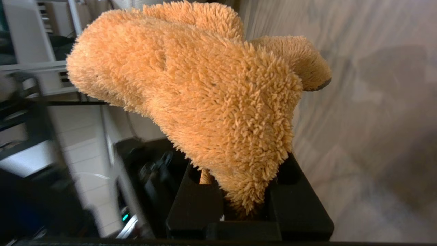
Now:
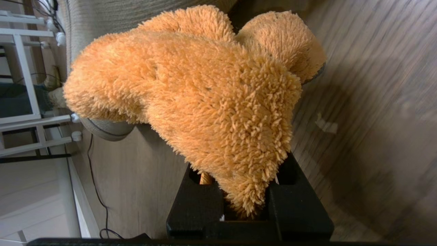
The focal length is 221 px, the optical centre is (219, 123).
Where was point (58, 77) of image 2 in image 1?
hidden
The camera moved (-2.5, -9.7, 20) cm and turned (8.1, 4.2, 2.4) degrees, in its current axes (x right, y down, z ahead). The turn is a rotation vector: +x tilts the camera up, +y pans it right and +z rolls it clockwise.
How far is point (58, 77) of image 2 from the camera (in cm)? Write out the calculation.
In image 1: hidden, so can't triangulate
Depth ≈ 126.9 cm
